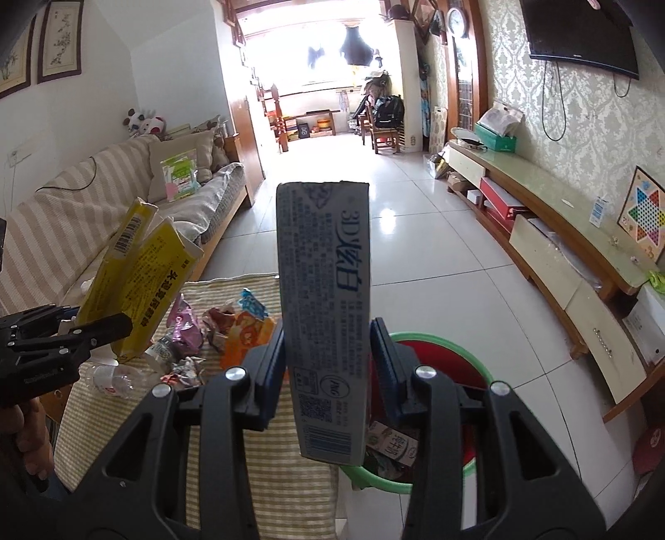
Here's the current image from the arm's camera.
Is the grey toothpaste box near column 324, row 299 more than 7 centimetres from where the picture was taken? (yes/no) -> yes
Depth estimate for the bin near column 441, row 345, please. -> 36.4 centimetres
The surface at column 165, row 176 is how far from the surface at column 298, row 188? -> 163.1 centimetres
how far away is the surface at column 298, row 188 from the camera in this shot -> 8.7 centimetres
